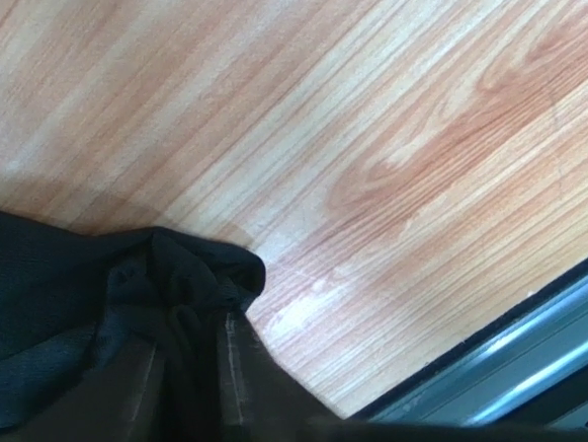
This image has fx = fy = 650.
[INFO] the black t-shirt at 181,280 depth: 13.6 centimeters
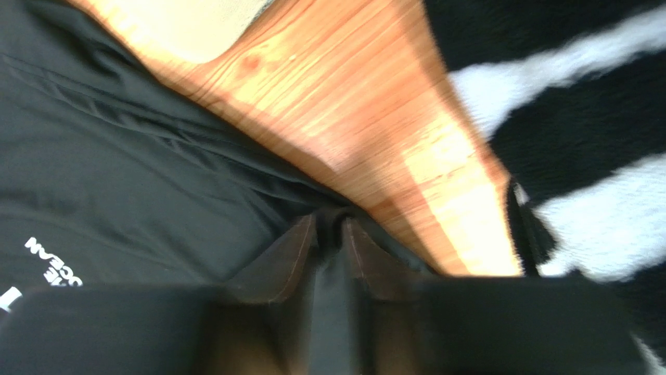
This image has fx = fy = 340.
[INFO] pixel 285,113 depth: 19.7 centimeters
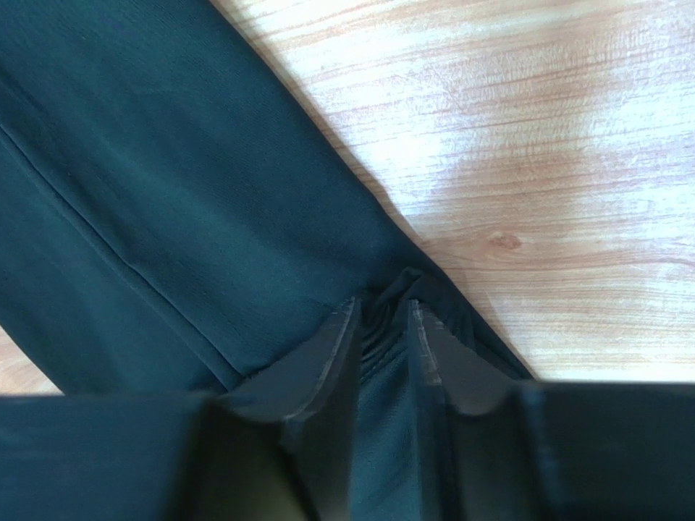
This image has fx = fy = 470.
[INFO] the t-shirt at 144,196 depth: 19.1 centimeters
